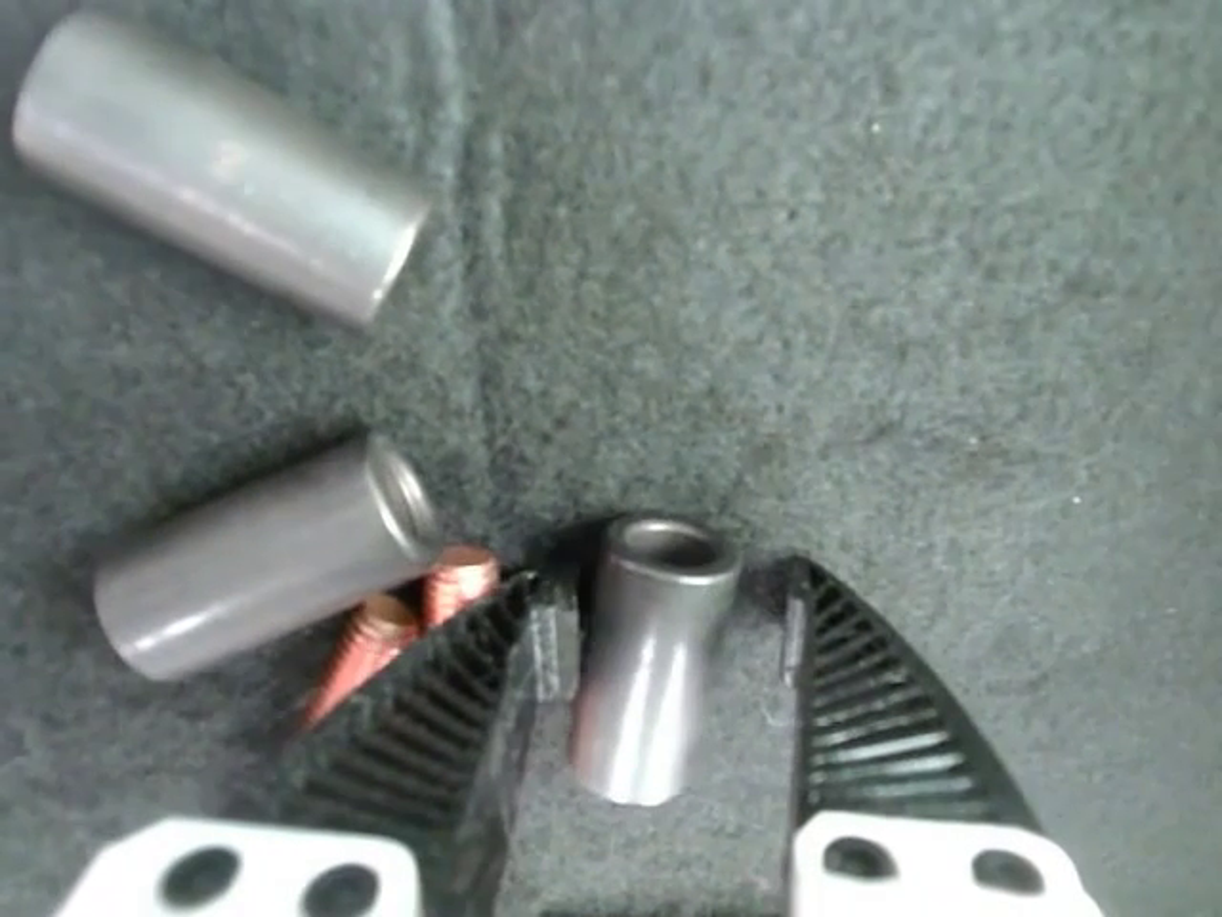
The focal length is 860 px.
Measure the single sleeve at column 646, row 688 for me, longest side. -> ~1.6 inches
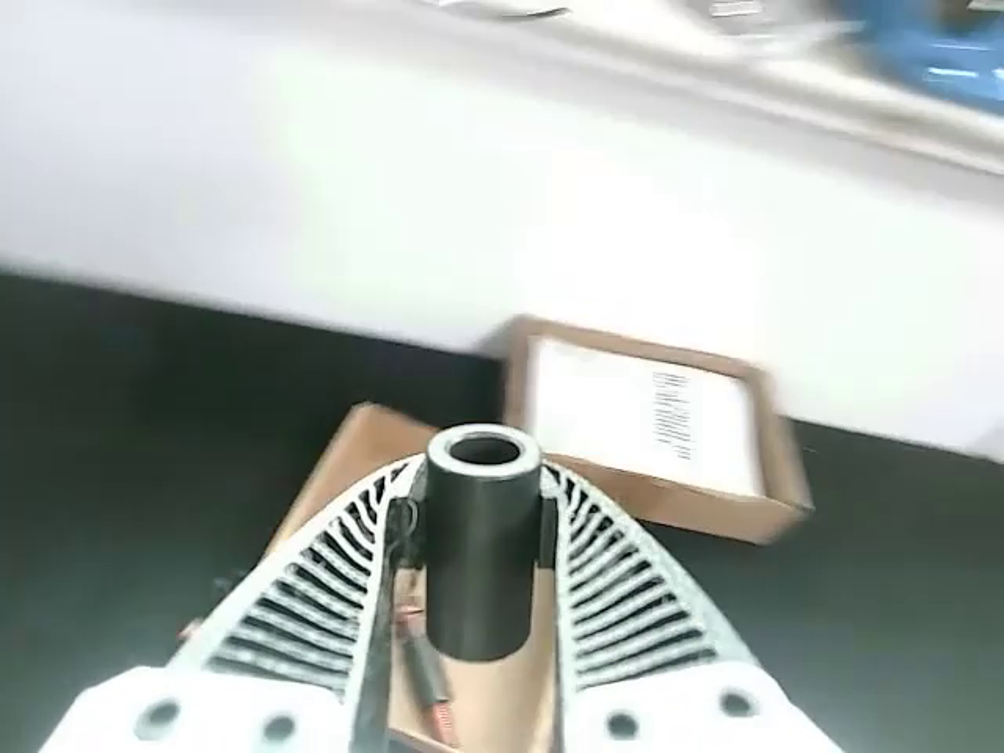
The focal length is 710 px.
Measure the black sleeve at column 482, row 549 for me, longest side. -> ~1.7 inches
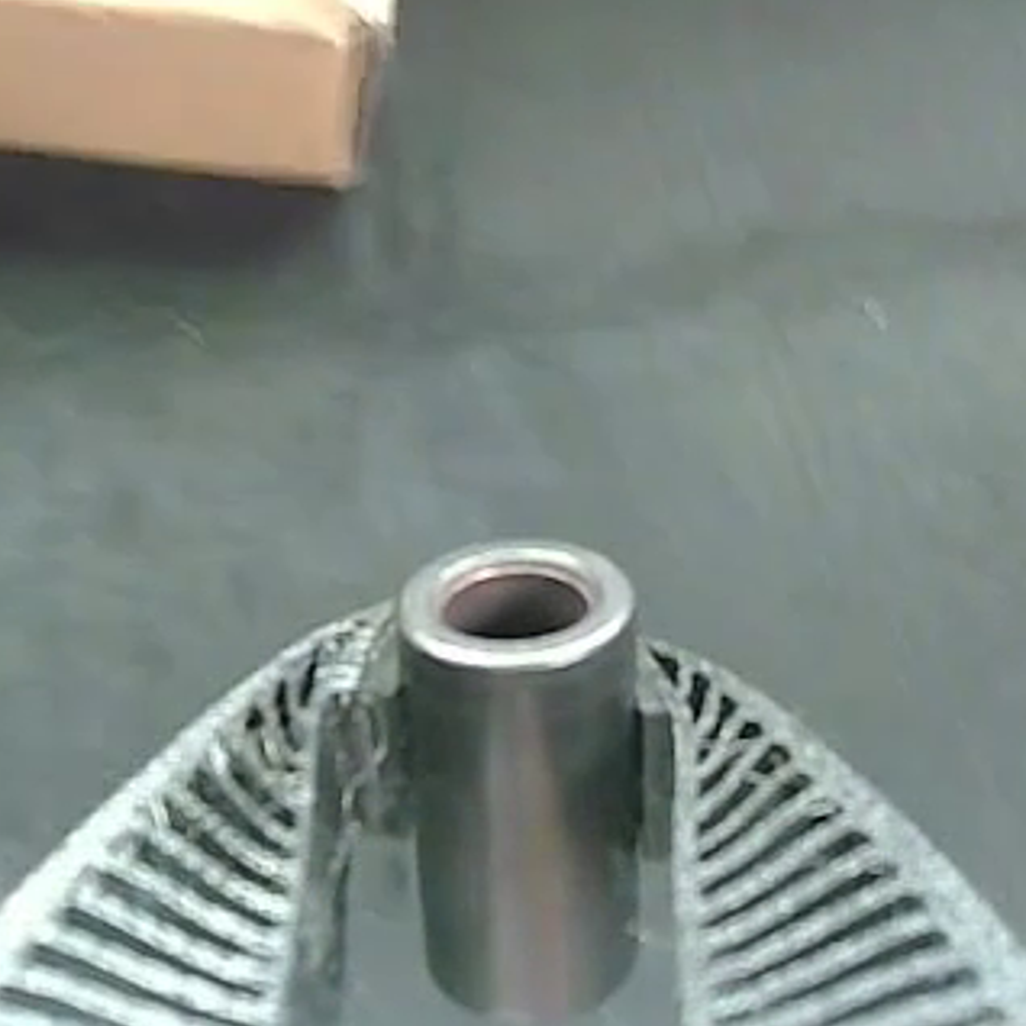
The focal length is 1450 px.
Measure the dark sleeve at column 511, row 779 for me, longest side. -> ~1.7 inches
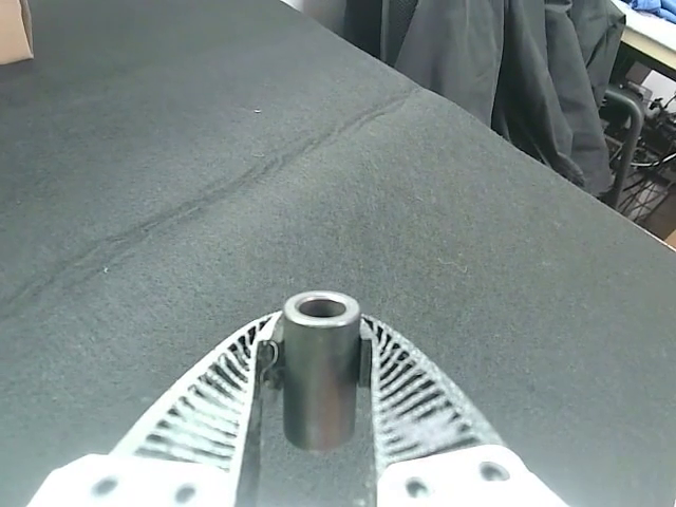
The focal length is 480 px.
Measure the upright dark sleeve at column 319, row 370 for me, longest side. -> ~1.7 inches
